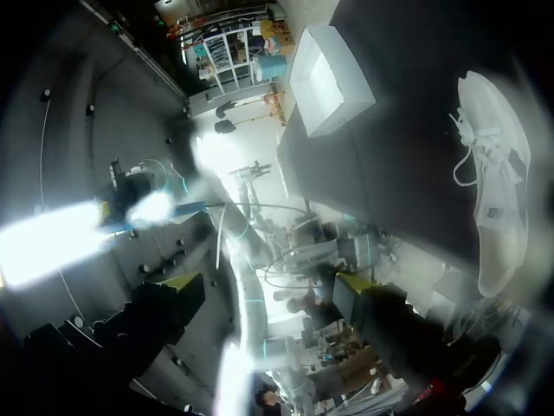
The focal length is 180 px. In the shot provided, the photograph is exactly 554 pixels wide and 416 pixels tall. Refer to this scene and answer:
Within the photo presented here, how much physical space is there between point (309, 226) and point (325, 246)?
7.079 ft

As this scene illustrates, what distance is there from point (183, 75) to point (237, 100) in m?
1.694

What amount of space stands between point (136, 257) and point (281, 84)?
4.586 m

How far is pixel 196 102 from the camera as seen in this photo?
13.590 ft

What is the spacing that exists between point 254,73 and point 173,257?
464.3 cm

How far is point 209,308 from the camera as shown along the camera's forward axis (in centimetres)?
386.8

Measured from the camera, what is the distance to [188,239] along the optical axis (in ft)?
13.311

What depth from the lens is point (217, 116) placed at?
417.6 centimetres

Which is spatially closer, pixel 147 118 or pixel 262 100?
pixel 147 118

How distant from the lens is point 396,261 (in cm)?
151.4

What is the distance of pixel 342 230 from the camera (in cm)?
211.5

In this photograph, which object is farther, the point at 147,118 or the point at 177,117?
the point at 177,117

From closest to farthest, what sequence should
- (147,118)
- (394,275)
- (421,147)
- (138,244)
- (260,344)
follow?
1. (421,147)
2. (260,344)
3. (394,275)
4. (138,244)
5. (147,118)

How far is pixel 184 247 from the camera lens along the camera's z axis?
12.518 feet

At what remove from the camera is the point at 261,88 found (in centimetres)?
423.0

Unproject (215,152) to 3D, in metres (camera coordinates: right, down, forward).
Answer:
(-1.426, -1.497, 4.393)

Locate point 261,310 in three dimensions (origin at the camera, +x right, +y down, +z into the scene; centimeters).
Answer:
(-3.3, 35.1, 57.2)

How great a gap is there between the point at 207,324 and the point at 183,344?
3.978 feet

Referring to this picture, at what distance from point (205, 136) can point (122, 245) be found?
11.464 feet

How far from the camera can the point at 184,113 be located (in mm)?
4150

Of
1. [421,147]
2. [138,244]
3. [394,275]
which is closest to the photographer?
[421,147]

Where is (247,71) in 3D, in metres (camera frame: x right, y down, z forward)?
(-0.637, -3.640, 3.759)

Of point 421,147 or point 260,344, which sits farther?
point 260,344
